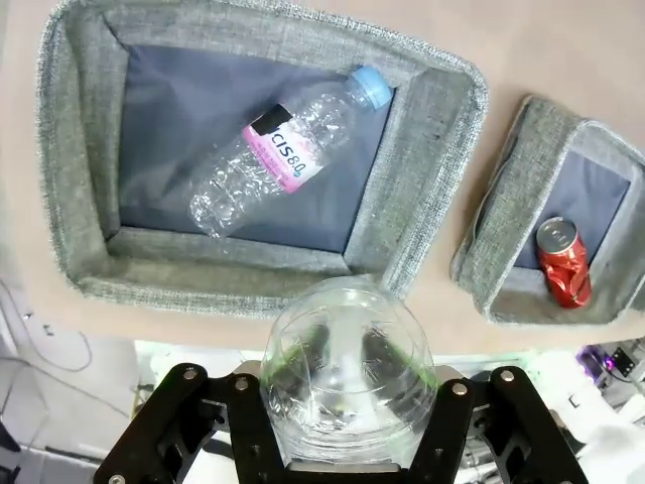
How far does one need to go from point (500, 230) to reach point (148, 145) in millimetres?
344

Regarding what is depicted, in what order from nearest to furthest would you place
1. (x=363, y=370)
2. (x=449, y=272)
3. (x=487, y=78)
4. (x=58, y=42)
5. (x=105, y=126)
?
(x=363, y=370) < (x=58, y=42) < (x=105, y=126) < (x=487, y=78) < (x=449, y=272)

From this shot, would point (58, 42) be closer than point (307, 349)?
No

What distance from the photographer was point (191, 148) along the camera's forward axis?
0.287m

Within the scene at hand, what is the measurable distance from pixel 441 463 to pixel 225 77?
290 mm

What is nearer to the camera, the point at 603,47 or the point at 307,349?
the point at 307,349

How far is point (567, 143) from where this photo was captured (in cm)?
27.0

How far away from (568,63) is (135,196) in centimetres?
51.6

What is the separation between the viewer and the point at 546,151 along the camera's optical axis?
0.293 metres

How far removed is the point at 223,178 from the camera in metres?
0.272

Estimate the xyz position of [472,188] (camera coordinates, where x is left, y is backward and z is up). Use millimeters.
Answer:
(-178, -388, 70)

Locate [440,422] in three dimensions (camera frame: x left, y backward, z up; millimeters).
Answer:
(-36, -94, -50)

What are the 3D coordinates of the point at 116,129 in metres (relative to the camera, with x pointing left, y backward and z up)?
(0.165, -0.260, 0.099)

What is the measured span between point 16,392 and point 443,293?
1.947 meters

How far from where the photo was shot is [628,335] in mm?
574

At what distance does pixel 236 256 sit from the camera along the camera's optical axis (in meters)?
0.339

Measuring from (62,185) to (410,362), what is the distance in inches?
9.56

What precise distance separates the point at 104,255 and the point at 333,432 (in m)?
0.258

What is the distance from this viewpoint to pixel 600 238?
17.35 inches

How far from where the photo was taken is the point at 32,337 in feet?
3.871

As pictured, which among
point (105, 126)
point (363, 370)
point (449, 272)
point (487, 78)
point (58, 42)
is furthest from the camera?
point (449, 272)

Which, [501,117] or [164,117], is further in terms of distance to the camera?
[501,117]

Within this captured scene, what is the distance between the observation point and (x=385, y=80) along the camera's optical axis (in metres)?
0.275
